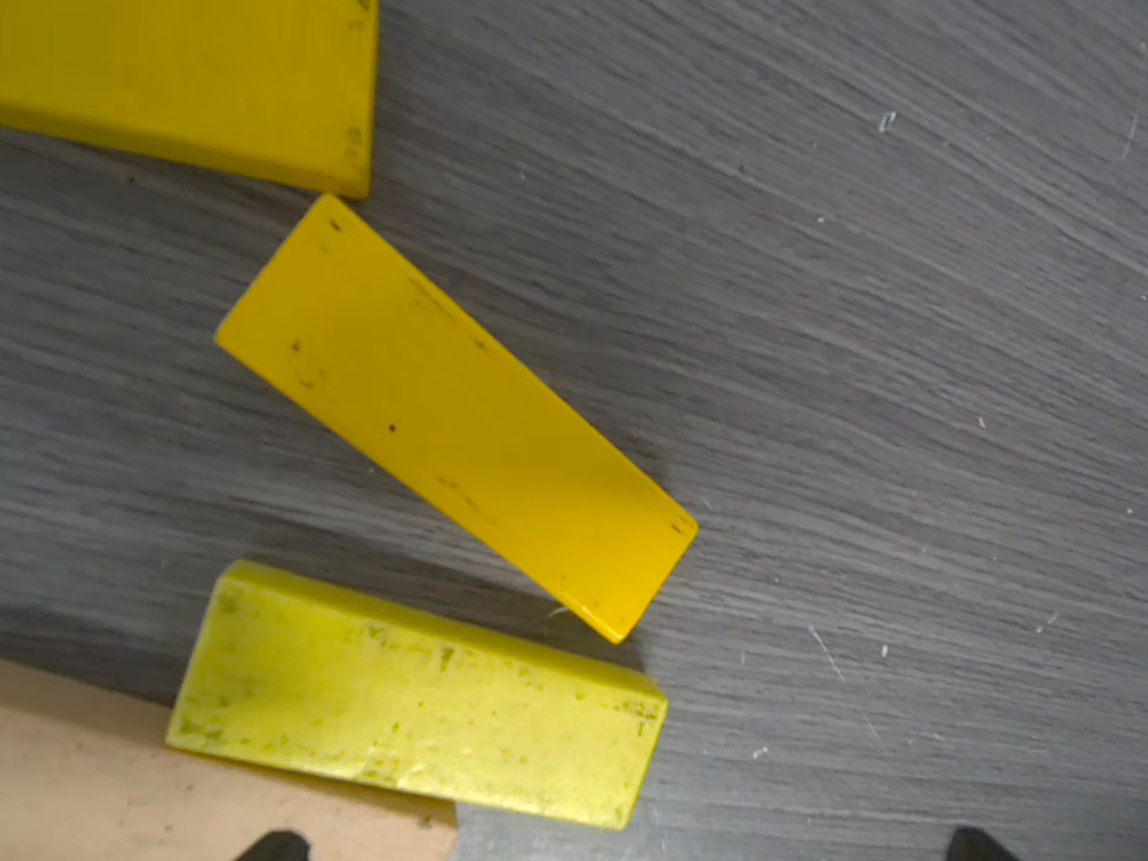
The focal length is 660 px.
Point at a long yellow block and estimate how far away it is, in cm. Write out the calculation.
Pixel: (331, 682)
Edges: (194, 650), (643, 774)
Span in the image = √((643 - 194)² + (774 - 650)²) = 466 px
Real span ≈ 8.8 cm
Depth = focal length · real span / span in the image = 660 · 8.8 / 466 = 12.5 cm
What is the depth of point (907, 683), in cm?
18.0
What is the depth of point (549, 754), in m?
0.134
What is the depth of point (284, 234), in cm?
12.0
